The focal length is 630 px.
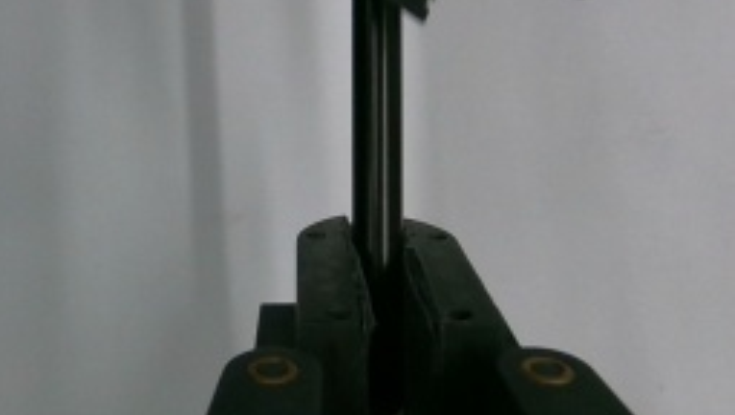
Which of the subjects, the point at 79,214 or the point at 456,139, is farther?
the point at 456,139

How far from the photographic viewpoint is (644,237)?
196mm

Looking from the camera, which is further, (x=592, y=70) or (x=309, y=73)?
(x=592, y=70)

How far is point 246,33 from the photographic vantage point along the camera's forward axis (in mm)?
161

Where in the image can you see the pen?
[370,177]

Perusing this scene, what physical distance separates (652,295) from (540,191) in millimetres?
48

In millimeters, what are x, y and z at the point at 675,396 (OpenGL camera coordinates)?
(90, -56, -189)

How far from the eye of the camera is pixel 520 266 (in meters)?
0.178

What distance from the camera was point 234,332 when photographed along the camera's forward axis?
145mm

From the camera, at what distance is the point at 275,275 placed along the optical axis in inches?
5.97

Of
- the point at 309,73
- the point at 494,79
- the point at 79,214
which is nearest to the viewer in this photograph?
the point at 79,214

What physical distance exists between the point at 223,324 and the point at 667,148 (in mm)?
150

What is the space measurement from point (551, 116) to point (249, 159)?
93 mm

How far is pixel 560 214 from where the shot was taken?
187 mm

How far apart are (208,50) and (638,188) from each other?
5.29 inches

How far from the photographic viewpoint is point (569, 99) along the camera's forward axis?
196mm

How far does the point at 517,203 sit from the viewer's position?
18.2 cm

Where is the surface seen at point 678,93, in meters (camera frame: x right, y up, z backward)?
(0.100, 0.037, -0.213)
